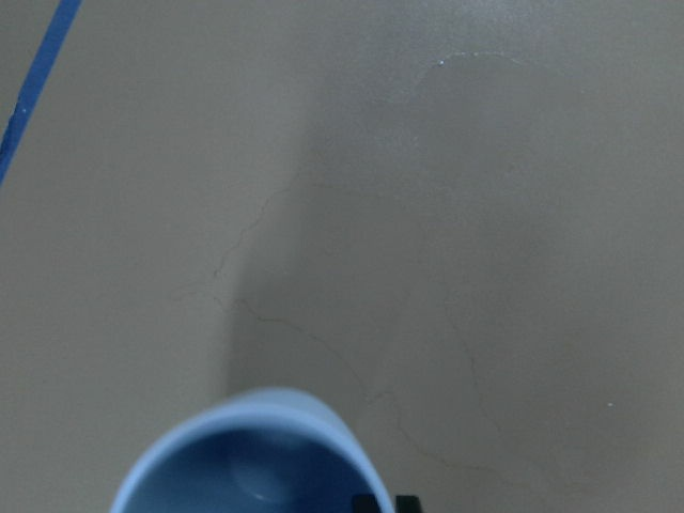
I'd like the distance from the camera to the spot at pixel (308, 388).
24 centimetres

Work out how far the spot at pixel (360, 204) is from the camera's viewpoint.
24 centimetres

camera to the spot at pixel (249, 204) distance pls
24 centimetres

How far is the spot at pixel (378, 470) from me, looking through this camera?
24 centimetres

